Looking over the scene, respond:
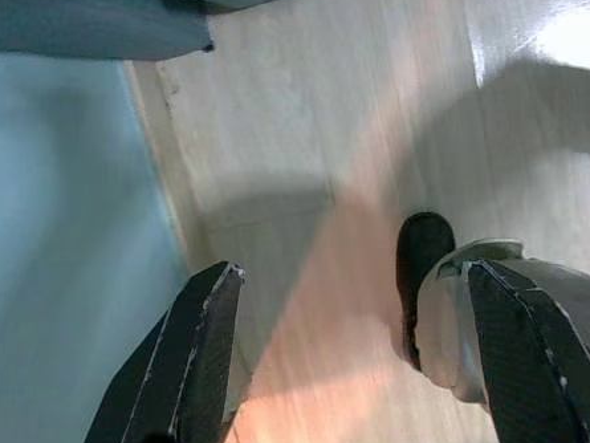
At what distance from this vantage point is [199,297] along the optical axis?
0.094 metres

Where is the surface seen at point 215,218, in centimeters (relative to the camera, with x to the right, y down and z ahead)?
(-9.8, -0.5, 67.6)

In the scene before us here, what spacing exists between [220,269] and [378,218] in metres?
0.548

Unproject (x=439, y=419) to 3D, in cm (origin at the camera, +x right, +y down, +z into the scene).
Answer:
(18.5, 25.3, 69.3)

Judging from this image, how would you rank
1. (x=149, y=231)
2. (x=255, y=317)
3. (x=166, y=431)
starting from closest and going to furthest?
(x=166, y=431) < (x=149, y=231) < (x=255, y=317)

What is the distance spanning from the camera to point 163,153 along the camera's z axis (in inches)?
24.34

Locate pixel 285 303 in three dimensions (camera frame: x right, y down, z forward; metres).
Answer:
(-0.011, 0.102, 0.688)

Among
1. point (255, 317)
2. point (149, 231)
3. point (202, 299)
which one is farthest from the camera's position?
point (255, 317)

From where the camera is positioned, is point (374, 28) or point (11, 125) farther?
point (374, 28)

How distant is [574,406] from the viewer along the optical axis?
7.1cm

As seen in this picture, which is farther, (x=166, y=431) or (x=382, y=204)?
(x=382, y=204)

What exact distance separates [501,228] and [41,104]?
1.627ft

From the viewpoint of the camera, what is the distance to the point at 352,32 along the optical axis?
0.594 m

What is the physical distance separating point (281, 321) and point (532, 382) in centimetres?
62.3

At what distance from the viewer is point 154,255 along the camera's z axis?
1.845 feet

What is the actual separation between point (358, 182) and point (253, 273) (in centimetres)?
17.6

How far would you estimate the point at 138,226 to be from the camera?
0.543 metres

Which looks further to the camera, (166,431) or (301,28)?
(301,28)

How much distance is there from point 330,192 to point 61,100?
0.315 meters

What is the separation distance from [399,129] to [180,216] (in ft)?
0.892

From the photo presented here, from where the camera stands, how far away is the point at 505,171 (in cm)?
60.8

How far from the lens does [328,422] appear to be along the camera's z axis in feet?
2.361

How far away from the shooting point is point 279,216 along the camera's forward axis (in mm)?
662
